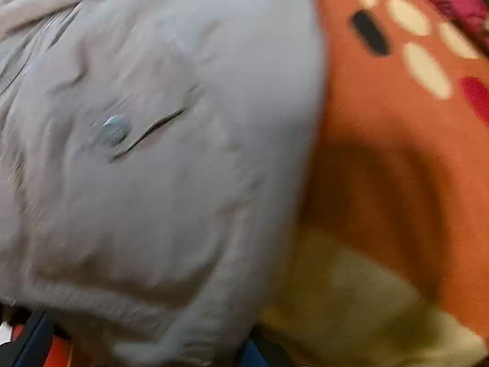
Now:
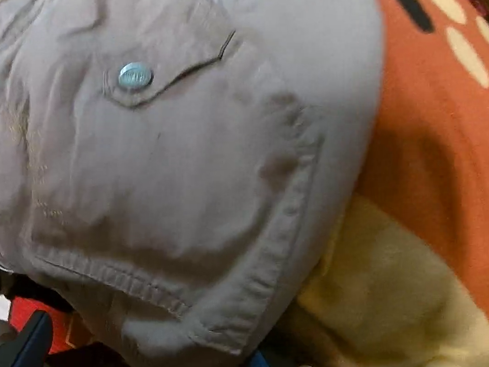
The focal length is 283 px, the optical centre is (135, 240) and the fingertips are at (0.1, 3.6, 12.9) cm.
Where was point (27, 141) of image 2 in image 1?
[23, 189]
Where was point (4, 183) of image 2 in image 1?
[4, 226]
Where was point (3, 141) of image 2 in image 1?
[2, 189]
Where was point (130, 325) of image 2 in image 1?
[119, 346]
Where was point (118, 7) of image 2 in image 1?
[98, 61]
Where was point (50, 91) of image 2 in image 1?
[42, 144]
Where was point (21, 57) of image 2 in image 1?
[14, 110]
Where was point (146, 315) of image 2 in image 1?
[131, 336]
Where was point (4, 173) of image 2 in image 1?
[5, 218]
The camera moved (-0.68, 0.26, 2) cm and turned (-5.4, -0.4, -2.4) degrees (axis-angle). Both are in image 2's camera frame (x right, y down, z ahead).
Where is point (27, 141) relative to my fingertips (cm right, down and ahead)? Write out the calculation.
In image 1: (23, 189)
Lens distortion: too large to triangulate
Estimated depth ≈ 12.1 cm
Right of the camera ≈ -5.1 cm
Down from the camera ≈ -4.7 cm
Offset = (right, down, depth) - fingertips = (-5.1, -4.7, 12.1) - (0.1, 3.6, 12.9) = (-5.2, -8.3, -0.8) cm
Between the fingers? no
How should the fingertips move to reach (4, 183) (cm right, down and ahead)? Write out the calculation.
In image 1: (4, 226)
Lens distortion: too large to triangulate
Estimated depth ≈ 13.0 cm
Right of the camera ≈ -6.6 cm
Down from the camera ≈ -2.9 cm
Offset = (right, down, depth) - fingertips = (-6.6, -2.9, 13.0) - (0.1, 3.6, 12.9) = (-6.7, -6.5, 0.1) cm
Between the fingers? no
